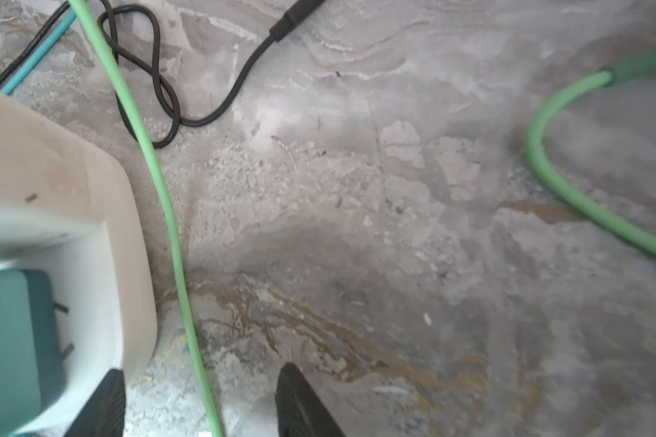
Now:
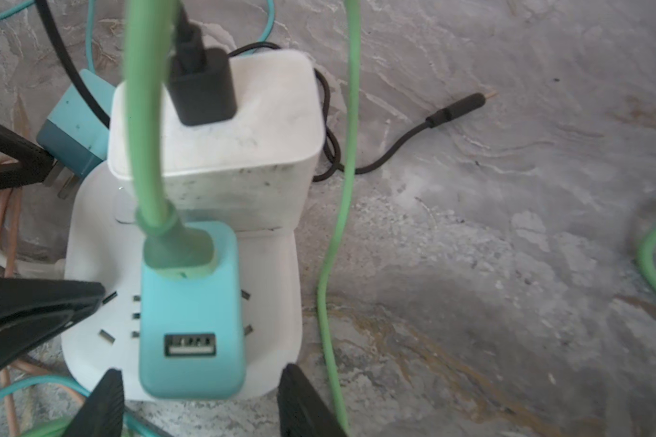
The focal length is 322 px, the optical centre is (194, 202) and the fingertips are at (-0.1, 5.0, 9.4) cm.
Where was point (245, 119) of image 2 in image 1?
out of view
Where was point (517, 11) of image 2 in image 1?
out of view
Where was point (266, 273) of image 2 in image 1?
[81, 280]
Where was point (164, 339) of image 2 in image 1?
out of view
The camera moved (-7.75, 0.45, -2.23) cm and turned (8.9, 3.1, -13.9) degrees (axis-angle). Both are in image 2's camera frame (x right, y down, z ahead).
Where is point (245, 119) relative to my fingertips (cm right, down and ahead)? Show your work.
In image 1: out of view, so can't triangulate
Depth ≈ 7.9 cm
Right of the camera = (x - centre x) * depth / focal length = (245 - 194) * 7.9 / 322 = 1.3 cm
Down from the camera = (y - centre y) * depth / focal length = (119 - 202) * 7.9 / 322 = -2.0 cm
From the fingertips = (right, down, depth) - fingertips = (1.3, -2.0, 7.9) - (-0.1, 5.0, 9.4) = (1.4, -7.0, -1.5) cm
Would the fingertips close on that exact spot? no
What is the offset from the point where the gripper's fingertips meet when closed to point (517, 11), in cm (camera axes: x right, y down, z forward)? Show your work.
In image 1: out of view, so can't triangulate
Depth ≈ 16.7 cm
Right of the camera ≈ 16.9 cm
Down from the camera ≈ -9.3 cm
From the fingertips = (right, down, depth) - fingertips = (16.9, -9.3, 16.7) - (-0.1, 5.0, 9.4) = (17.0, -14.3, 7.3) cm
Would the fingertips close on that exact spot? no
